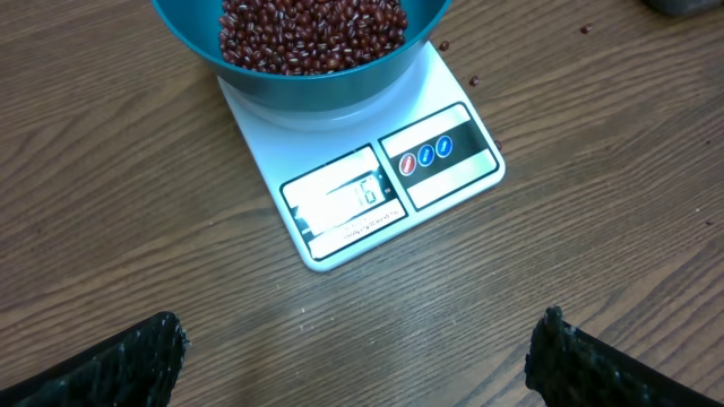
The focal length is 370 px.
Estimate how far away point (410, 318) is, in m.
0.24
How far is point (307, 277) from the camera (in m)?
0.24
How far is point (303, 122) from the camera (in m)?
0.24
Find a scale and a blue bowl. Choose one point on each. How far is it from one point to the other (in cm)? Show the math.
Scale: at (370, 164), depth ~ 24.5 cm
Blue bowl: at (320, 92), depth ~ 18.5 cm
Difference in the image plane ~ 4.0 cm
Depth difference = 24.5 - 18.5 = 6.0 cm
Straight-line distance = sqrt(difference in the image plane**2 + depth difference**2) = sqrt(4.0**2 + 6.0**2) = 7.2 cm
